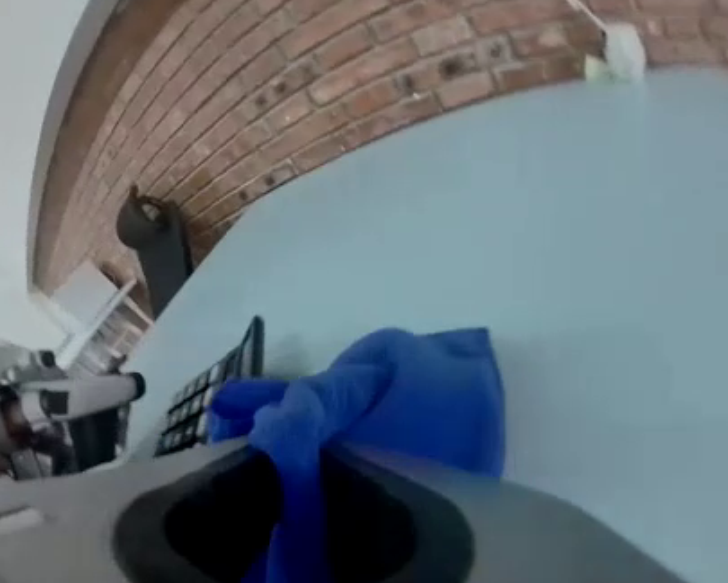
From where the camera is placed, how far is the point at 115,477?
44 mm

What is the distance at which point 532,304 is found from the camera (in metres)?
0.159

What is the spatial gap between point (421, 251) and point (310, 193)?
0.352 metres

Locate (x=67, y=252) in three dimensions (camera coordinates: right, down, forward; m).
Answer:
(-1.926, -0.289, 1.131)

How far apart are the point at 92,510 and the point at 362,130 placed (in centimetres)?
68.2

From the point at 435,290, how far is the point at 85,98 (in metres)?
1.182

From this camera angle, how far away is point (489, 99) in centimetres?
48.4

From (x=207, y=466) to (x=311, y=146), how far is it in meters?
0.686

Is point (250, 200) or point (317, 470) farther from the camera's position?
point (250, 200)

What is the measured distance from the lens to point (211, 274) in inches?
17.54

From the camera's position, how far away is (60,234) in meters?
1.012

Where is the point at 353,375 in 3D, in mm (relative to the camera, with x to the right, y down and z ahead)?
(-4, 37, 118)

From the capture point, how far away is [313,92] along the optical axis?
521mm

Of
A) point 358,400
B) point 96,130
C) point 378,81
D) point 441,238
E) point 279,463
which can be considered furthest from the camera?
point 96,130

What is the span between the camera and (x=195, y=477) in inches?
2.21

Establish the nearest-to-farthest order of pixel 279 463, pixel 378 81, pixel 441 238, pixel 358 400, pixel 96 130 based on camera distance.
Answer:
1. pixel 279 463
2. pixel 358 400
3. pixel 441 238
4. pixel 378 81
5. pixel 96 130

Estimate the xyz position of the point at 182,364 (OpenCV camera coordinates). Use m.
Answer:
(-0.215, 0.089, 0.272)

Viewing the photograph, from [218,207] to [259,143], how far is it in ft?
0.924

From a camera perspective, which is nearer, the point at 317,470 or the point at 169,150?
the point at 317,470

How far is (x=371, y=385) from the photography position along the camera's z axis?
119mm

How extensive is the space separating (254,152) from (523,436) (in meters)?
0.764

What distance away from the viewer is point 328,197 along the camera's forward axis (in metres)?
0.449

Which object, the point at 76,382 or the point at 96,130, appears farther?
the point at 96,130
